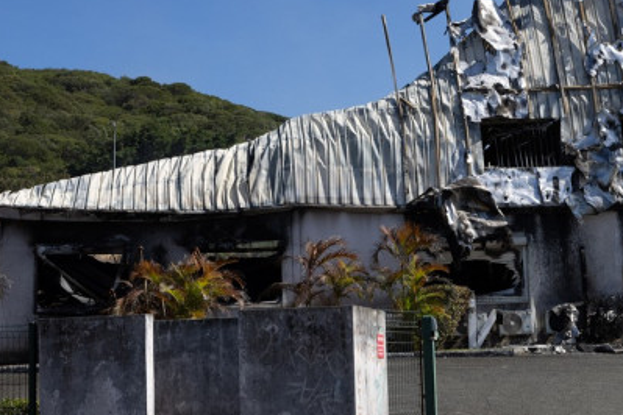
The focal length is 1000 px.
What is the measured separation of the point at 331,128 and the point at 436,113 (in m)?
2.63

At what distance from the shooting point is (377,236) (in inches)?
938

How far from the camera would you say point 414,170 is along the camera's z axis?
24251 millimetres

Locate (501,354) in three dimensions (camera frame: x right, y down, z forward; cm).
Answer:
(402, 311, 2102)

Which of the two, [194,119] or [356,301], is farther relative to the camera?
[194,119]

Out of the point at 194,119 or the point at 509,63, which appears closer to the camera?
the point at 509,63

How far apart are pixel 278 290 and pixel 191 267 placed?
7.87 metres

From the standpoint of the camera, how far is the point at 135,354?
9.47m

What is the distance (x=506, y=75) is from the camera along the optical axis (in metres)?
24.8

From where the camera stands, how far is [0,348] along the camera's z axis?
22.4 metres

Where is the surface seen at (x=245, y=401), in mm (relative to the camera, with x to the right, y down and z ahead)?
(-574, 1728, 9115)

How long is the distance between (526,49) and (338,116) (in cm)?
515

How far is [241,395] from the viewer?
913 centimetres

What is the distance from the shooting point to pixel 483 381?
15.8m

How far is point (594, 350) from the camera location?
21.4 m

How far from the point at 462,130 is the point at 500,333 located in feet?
16.6

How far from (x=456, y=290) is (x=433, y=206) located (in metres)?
2.37

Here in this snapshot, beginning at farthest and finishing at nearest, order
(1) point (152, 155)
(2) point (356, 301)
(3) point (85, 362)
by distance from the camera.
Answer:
(1) point (152, 155) → (2) point (356, 301) → (3) point (85, 362)

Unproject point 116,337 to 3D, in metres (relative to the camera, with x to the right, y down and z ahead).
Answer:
(-1.79, 1.20, 9.50)

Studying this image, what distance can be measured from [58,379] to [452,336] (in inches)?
549

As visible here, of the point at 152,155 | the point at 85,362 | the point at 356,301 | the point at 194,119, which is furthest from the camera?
the point at 194,119

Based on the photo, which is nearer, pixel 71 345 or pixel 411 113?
pixel 71 345

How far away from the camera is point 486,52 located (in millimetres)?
24964
